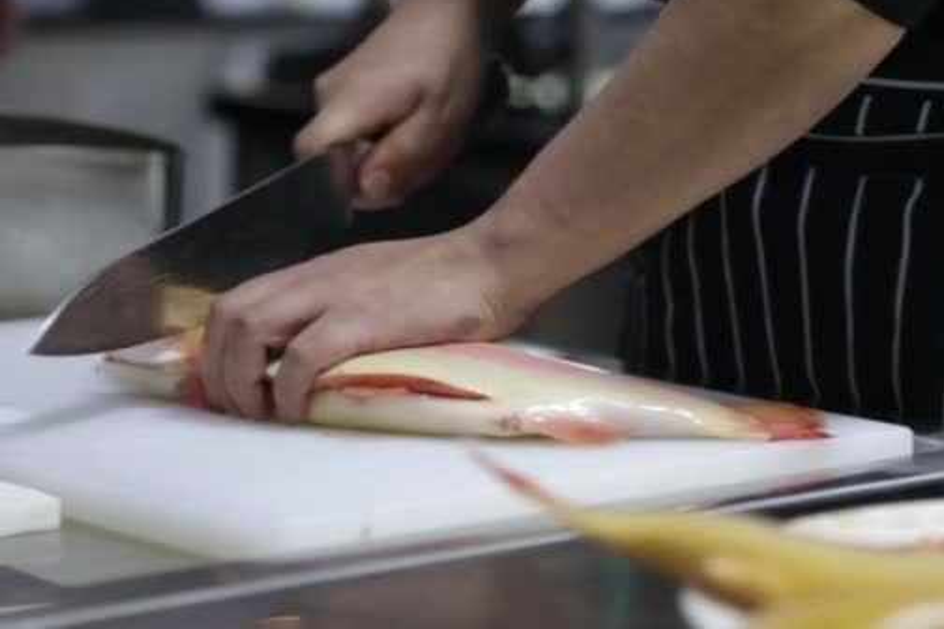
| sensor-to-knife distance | 6.7 feet |
